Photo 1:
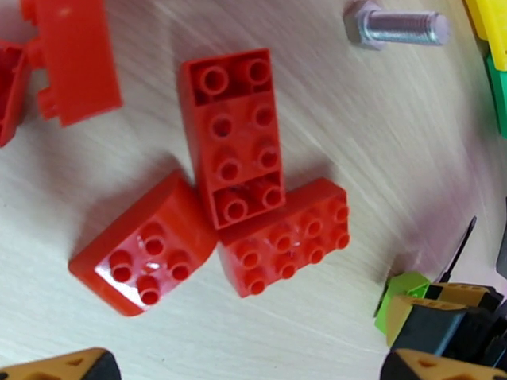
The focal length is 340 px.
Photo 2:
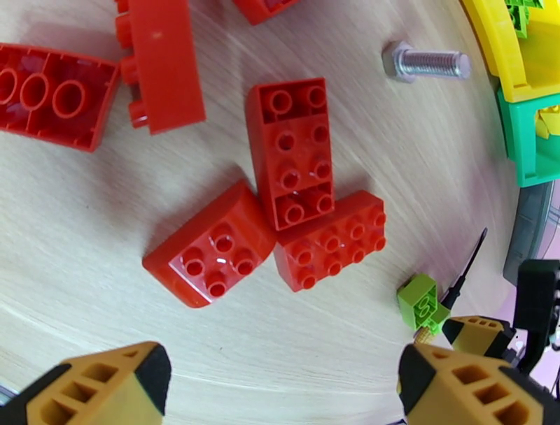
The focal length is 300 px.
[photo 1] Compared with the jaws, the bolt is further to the right in the image.
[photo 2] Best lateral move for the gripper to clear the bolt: left.
